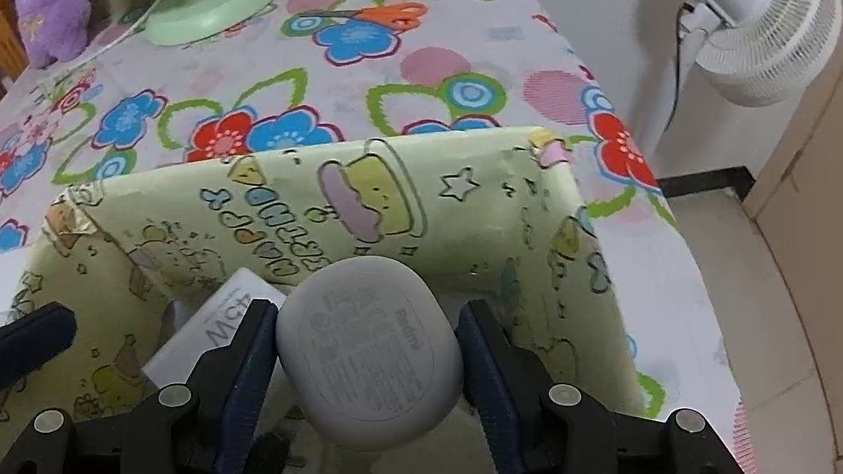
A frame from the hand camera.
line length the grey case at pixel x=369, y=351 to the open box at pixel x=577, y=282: 5.9 cm
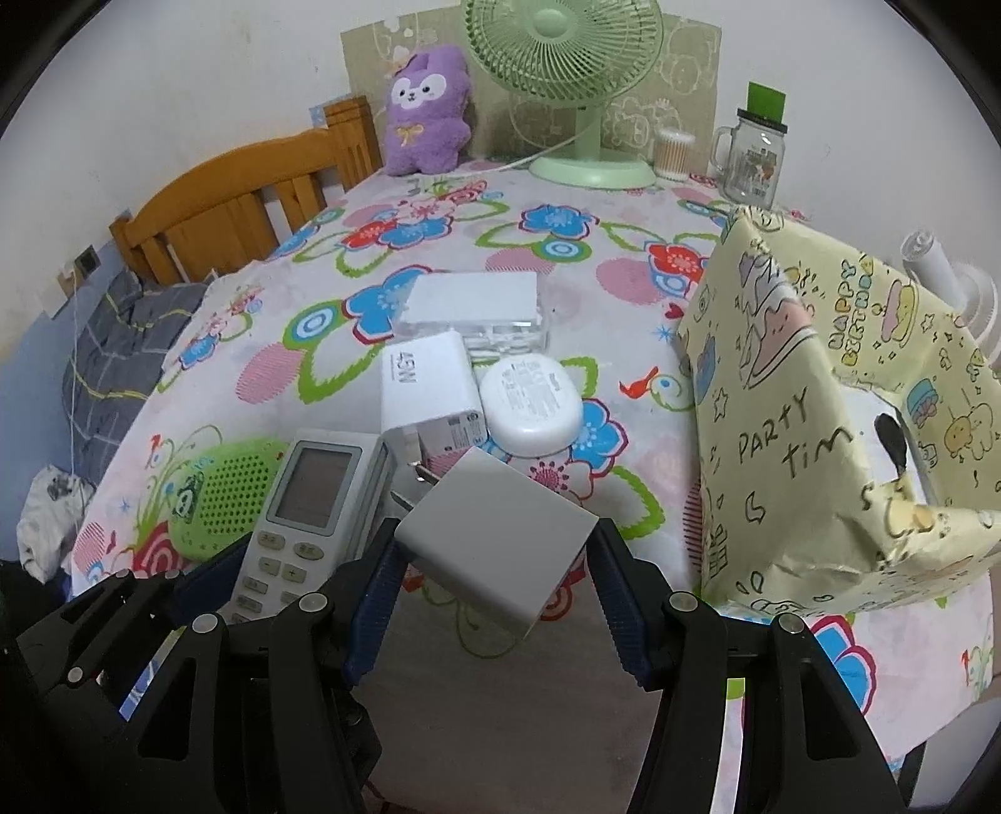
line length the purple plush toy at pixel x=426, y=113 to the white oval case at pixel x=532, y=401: 50.1 cm
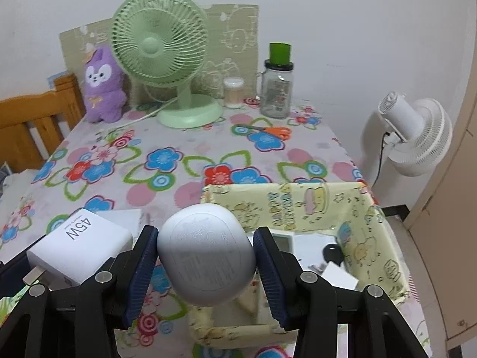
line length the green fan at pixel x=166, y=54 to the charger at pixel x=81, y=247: 39.3 cm
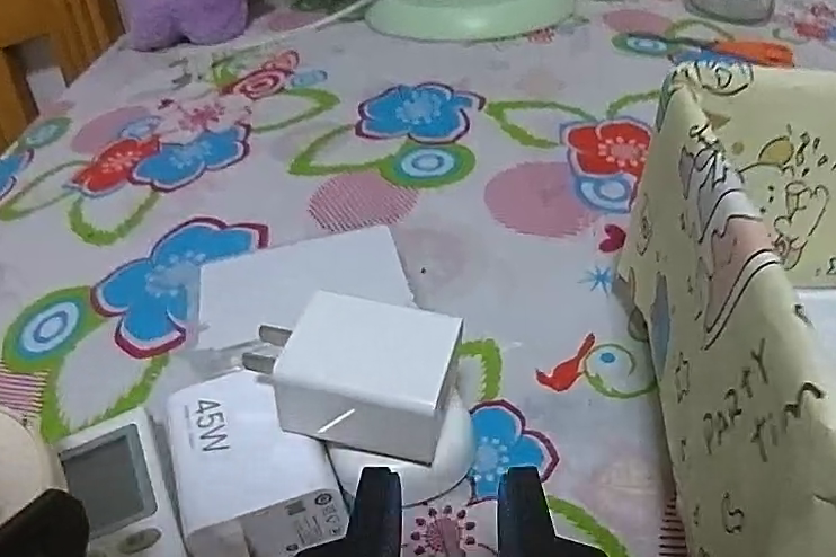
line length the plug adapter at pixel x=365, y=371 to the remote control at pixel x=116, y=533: 9.1 cm
